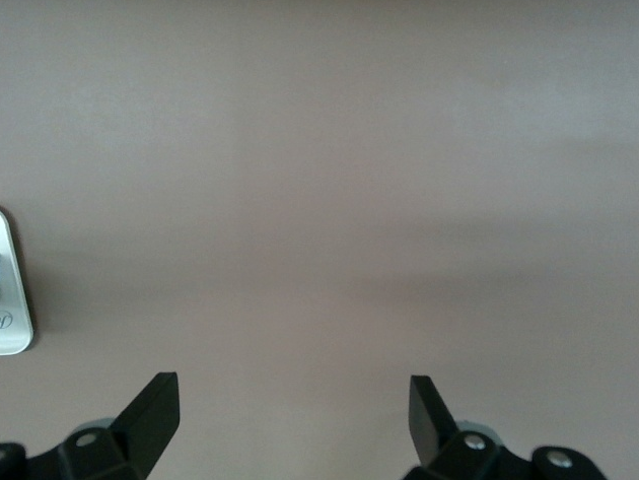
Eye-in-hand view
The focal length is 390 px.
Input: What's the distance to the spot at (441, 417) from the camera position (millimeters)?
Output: about 116 millimeters
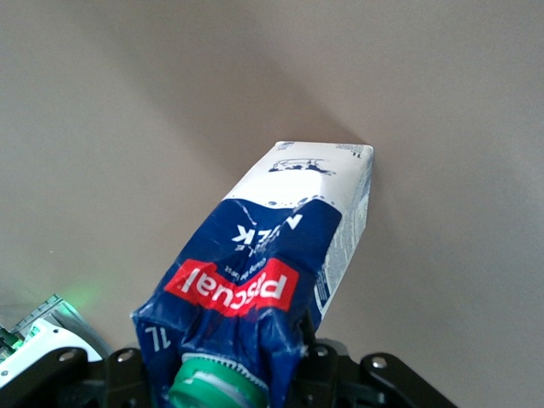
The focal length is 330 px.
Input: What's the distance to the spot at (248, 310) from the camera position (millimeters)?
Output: about 109 millimeters
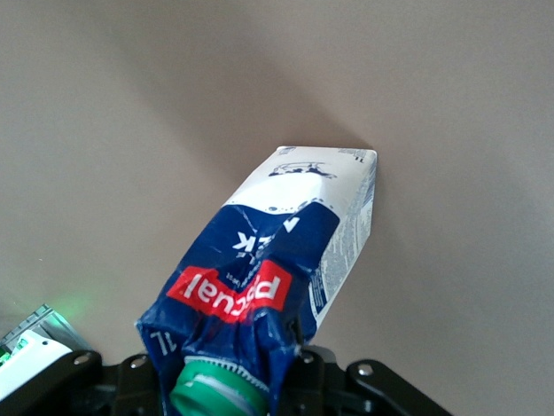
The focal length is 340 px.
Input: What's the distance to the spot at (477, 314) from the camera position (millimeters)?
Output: about 276 millimeters
